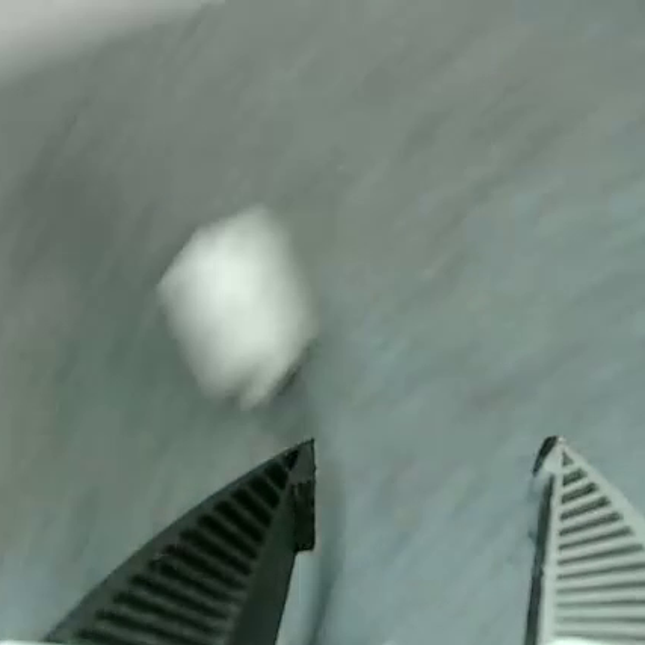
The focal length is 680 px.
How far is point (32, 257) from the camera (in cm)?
27.0
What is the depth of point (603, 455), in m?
0.201
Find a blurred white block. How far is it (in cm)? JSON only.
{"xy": [236, 302], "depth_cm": 22.1}
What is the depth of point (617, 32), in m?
0.217
